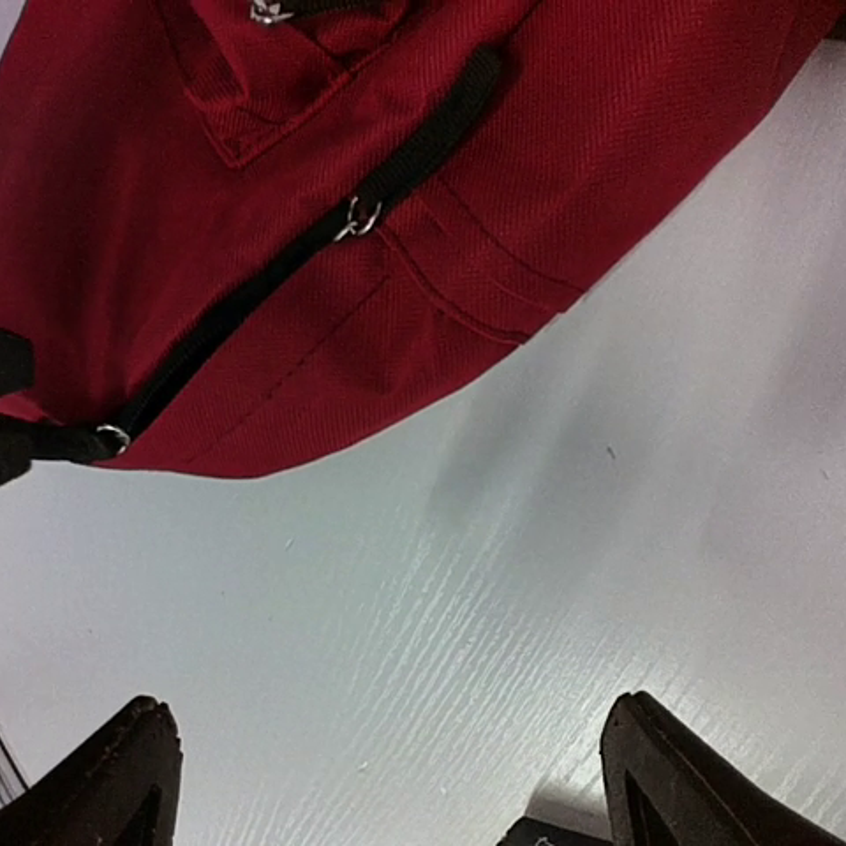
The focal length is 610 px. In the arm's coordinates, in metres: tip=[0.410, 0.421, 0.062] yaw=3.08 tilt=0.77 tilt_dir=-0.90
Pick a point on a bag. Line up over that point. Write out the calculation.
Bag: pixel (376, 196)
Going straight down, the gripper lands at: (536, 640)
Offset right in the image ≈ -0.016 m
Offset up in the image ≈ 0.102 m
Image right, in the arm's axes = (cos(yaw), sin(yaw)) = (cos(3.08), sin(3.08)) = (-0.998, 0.062)
Image up, in the arm's axes = (-sin(yaw), cos(yaw)) = (-0.062, -0.998)
Move = offset right * image right + offset up * image up = -0.016 * (-0.998, 0.062) + 0.102 * (-0.062, -0.998) = (0.010, -0.103) m
New position = tip + move = (0.410, 0.421) + (0.010, -0.103) = (0.420, 0.318) m
Length of the move = sqrt(0.010^2 + (-0.103)^2) = 0.103 m
Lined up before moving (within 0.02 m)? 0.103 >= 0.02, so no
